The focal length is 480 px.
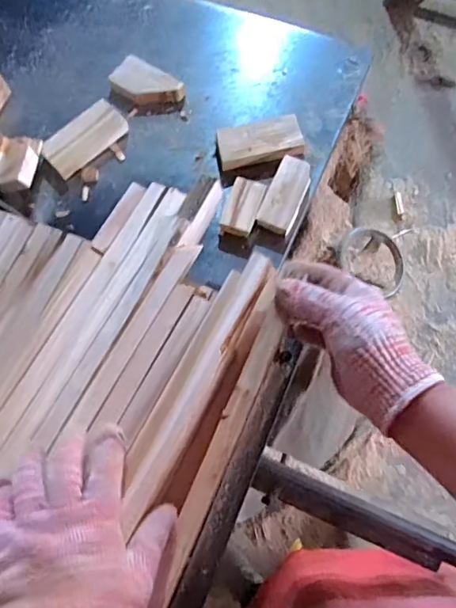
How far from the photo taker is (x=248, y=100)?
642mm

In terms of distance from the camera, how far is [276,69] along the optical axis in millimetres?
660

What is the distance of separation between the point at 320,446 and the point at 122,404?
2.807 ft

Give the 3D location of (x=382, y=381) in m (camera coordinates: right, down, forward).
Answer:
(0.115, 0.057, 0.355)

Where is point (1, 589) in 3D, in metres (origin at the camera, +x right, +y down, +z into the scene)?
(-0.151, 0.190, 0.319)

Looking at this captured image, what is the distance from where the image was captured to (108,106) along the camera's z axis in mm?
614

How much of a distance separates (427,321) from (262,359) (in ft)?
3.79

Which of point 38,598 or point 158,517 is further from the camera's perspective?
point 158,517

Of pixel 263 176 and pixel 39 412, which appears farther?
pixel 263 176

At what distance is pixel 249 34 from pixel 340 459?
1009 millimetres

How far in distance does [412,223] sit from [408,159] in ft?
0.83

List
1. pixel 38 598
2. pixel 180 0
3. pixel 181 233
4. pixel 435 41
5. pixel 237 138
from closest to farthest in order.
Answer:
pixel 38 598 < pixel 181 233 < pixel 237 138 < pixel 180 0 < pixel 435 41

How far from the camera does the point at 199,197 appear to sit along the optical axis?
1.543 ft

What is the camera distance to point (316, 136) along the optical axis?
617 millimetres

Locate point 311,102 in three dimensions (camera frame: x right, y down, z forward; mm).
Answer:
(110, -266, 631)

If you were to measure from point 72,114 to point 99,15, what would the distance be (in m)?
0.18

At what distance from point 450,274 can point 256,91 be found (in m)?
1.08

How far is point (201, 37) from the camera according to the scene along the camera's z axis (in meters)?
0.69

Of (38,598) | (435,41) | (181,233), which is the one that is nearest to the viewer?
(38,598)

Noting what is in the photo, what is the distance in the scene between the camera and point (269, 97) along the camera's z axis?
25.23 inches

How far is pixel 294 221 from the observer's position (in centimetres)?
56.0

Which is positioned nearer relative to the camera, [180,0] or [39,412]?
[39,412]

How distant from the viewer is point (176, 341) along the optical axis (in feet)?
1.37
